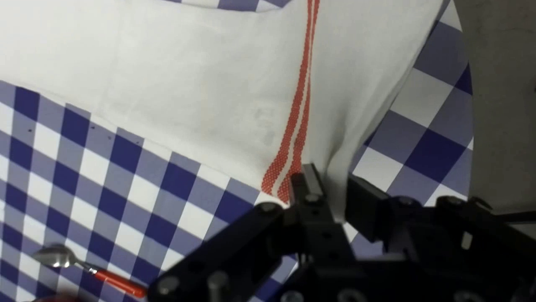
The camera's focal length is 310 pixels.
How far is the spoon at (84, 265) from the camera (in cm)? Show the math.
True span: about 17.9 cm
Opposite edges: (39, 250), (141, 285)
Span in pixels = sqrt((141 - 39)^2 + (285 - 250)^2) = 108 px
Distance = focal length * true span / span in pixels = 310 * 17.9 / 108 = 51.4 cm
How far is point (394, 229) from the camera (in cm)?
10.4
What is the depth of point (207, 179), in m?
0.396
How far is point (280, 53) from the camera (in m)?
0.309
